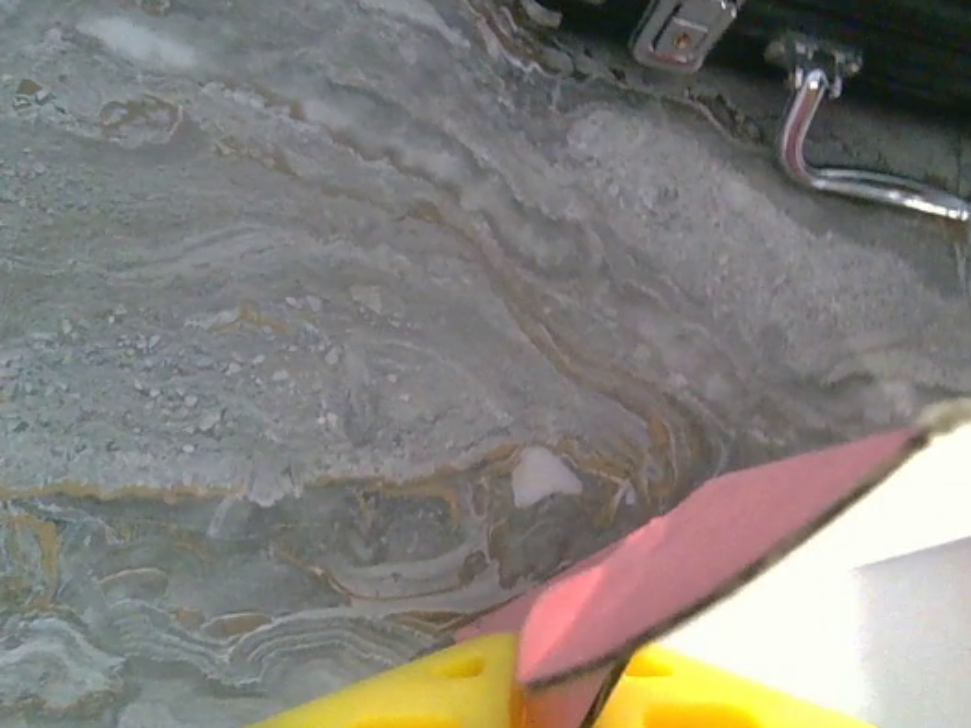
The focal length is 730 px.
Q1. Trimming one side off the image so that the paper box located at column 892, row 577 stays in, which side goes, the right or left?
A1. left

Q2. Which gripper side, right or left, should face away from the metal latch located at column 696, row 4 for a sideways push, as the camera sees it?
A2. left

